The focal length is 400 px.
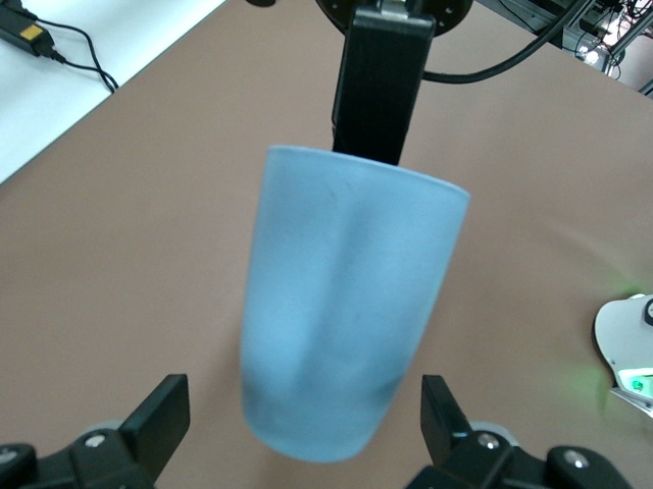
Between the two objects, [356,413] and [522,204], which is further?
[522,204]

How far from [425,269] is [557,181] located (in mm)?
787

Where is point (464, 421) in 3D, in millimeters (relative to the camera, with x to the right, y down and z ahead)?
(41, 52, 118)

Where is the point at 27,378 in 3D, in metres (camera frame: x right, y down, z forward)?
(-0.380, 0.163, 0.492)

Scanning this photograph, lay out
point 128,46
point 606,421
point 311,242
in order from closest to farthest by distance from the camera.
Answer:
point 311,242, point 606,421, point 128,46

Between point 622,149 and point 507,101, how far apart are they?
0.28 meters

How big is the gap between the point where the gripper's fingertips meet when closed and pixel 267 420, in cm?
2.0

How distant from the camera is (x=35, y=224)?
0.57 m

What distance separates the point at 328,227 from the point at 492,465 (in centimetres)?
8.7

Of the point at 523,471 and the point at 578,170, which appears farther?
the point at 578,170

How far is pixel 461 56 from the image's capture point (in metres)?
0.89

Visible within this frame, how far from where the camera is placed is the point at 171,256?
1.928ft

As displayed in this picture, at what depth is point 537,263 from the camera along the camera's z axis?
70.7 centimetres

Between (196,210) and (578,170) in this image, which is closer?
(196,210)

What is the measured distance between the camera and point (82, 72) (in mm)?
686

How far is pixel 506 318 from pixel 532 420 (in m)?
0.16

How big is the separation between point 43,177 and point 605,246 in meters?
0.98

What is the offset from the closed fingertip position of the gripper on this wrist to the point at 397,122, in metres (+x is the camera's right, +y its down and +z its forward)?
(0.043, -0.123, 0.026)

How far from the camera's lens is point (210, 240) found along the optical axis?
608mm

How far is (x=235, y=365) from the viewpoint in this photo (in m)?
0.55

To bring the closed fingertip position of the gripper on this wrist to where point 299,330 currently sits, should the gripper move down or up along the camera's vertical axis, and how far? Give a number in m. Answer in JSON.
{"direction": "up", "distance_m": 0.030}

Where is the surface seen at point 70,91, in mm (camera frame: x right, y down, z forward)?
(-441, -269, 667)

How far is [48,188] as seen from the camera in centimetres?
59.2

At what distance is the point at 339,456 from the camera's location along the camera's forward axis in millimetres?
171

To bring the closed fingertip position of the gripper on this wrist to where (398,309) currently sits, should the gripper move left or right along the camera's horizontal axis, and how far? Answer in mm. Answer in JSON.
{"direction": "right", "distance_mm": 36}

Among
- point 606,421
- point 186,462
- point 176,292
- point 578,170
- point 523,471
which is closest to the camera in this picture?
point 523,471

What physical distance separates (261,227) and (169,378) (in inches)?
2.63
